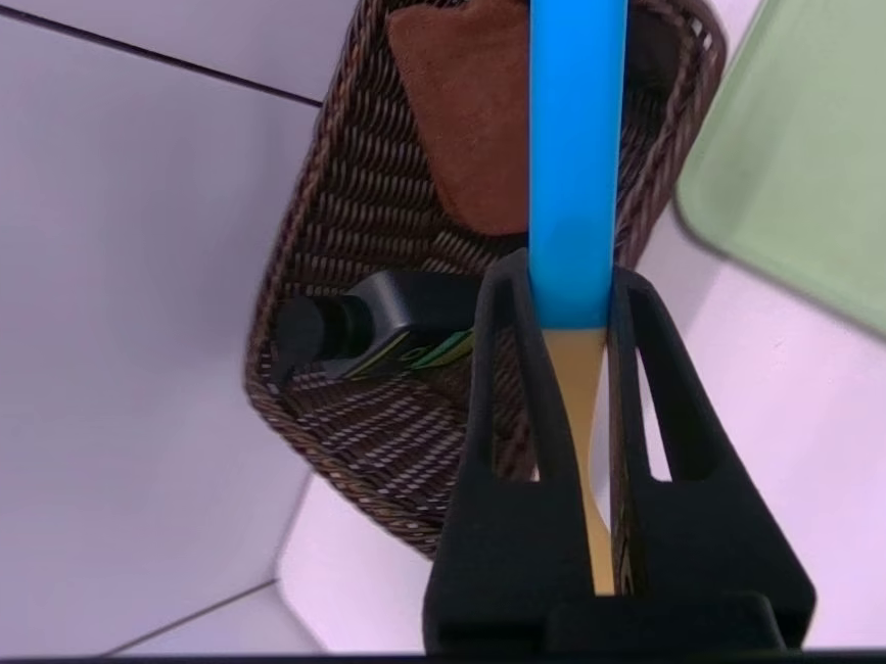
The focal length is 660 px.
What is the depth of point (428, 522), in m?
0.347
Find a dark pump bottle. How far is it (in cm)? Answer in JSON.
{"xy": [381, 330], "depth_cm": 33.2}
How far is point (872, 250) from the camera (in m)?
0.314
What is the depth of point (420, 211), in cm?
43.2
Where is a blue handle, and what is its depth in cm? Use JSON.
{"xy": [558, 16], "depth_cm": 9.8}
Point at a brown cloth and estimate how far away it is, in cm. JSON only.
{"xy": [458, 44], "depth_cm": 32.7}
